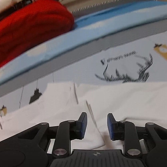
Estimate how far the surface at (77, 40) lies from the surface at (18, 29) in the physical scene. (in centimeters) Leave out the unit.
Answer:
32.6
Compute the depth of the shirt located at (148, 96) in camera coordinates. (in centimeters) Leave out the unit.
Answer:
25.1
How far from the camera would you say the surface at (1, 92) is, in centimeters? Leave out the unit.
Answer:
47.6
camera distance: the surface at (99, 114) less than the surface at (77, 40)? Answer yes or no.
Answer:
yes
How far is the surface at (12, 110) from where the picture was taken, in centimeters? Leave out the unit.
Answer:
37.1
